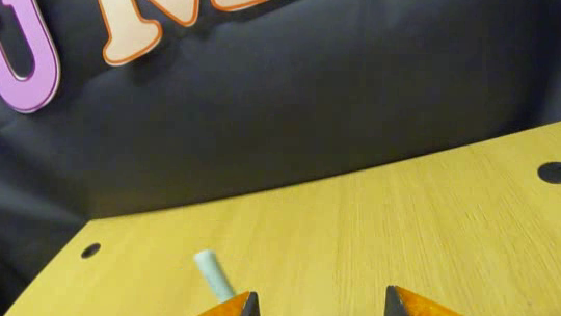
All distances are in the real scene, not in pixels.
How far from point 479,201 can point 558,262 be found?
15.1 cm

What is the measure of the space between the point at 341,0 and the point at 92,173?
0.576m

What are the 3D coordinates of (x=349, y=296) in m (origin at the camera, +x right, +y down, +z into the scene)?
(0.068, 0.164, 0.313)

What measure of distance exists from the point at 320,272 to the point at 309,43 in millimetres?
353

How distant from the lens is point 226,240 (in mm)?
499

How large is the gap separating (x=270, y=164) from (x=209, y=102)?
15.7 cm

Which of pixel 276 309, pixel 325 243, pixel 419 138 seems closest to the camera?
pixel 276 309

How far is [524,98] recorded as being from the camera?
0.456 metres

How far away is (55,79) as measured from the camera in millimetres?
488

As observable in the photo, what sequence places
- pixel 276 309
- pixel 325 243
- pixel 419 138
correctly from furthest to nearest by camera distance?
pixel 419 138 → pixel 325 243 → pixel 276 309

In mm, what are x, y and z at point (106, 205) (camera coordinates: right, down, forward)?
(-382, 116, 650)

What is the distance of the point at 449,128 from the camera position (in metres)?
0.499

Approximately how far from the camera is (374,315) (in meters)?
0.278

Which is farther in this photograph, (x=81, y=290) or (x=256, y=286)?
(x=81, y=290)

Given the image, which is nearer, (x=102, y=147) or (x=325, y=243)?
(x=325, y=243)

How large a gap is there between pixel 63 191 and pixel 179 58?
455mm

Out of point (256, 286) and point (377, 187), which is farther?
point (377, 187)

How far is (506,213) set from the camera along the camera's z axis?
321 mm

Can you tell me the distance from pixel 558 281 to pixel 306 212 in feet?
1.184

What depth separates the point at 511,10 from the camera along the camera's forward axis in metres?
0.388

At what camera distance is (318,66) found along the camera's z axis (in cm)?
47.2

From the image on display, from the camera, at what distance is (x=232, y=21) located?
450 millimetres

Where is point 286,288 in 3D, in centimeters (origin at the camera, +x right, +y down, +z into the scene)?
(0.4, 17.1, 36.0)
